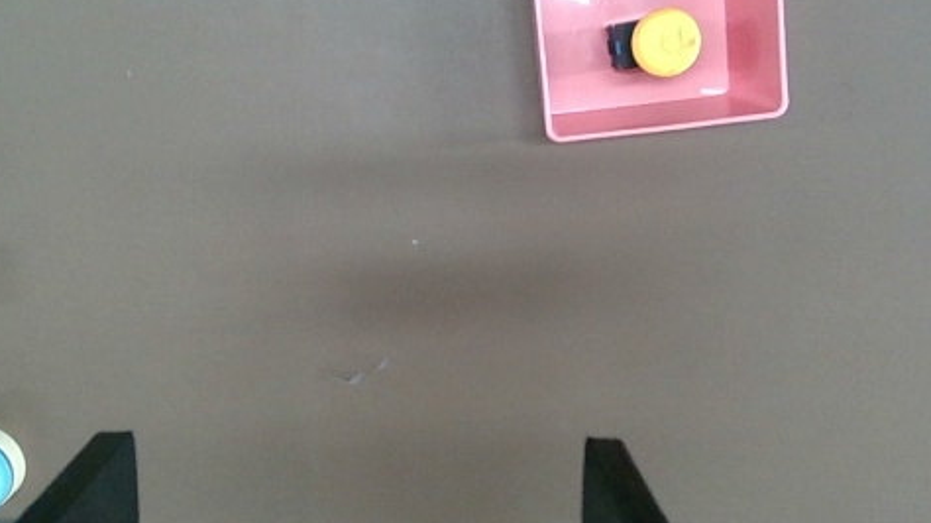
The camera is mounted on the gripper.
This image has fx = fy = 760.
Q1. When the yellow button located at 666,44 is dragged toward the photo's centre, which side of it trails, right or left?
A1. Right.

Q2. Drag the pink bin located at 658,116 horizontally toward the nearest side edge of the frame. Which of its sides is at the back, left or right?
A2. Left.

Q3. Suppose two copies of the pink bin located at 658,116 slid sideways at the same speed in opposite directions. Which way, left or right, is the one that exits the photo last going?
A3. Left.

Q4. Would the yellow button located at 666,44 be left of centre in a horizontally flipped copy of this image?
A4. Yes.

